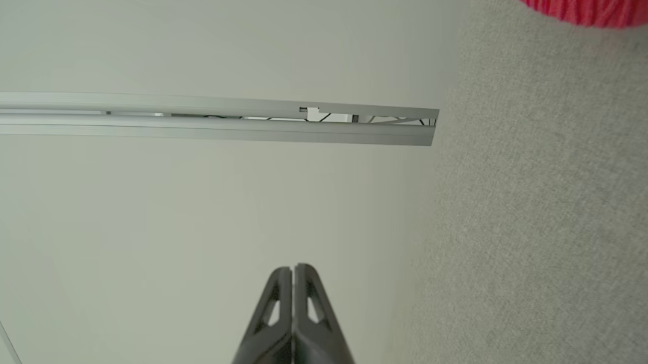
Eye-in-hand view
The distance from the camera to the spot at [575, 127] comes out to 0.20 m.
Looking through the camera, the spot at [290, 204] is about 0.76 m away.
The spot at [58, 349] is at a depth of 0.84 m.
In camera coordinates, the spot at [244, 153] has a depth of 0.71 m.
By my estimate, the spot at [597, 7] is 0.14 m from the camera.
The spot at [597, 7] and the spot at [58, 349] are 1.17 m apart.
